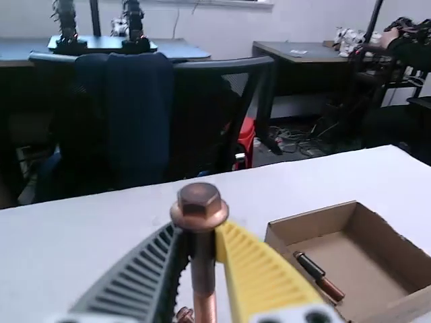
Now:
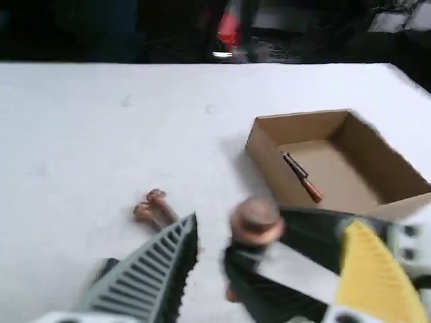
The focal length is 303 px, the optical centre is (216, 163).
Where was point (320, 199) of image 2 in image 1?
[342, 297]
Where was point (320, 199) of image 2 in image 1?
[341, 297]
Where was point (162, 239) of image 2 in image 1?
on the gripper
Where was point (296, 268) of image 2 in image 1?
out of view
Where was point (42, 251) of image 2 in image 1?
out of view
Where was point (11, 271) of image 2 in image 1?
out of view
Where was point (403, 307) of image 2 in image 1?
on the gripper
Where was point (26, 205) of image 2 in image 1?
out of view
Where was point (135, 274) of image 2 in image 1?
on the gripper
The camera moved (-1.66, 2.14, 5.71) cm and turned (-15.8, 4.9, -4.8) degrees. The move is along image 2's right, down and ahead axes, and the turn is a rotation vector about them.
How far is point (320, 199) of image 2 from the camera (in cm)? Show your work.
Match in image 1: (341, 297)
Lens distortion: small
Without the rotation = (341, 297) rotated by (15.8, -4.9, 4.8) degrees = (296, 211)
Disparity in x = 296 − 320 = -24 px
Pixels from centre = 296 − 216 = 80 px
Depth = (focal length × move right − pixels from centre × move ahead) / disparity = (303 × (-1.66) − 80 × 5.71) / (-24) = (-502.98 − 456.8) / (-24) = -959.78 / (-24) = 40.0 cm
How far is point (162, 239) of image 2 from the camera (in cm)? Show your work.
Match in image 1: it moves with the camera, so can't triangulate
Estimated depth ≈ 10.8 cm
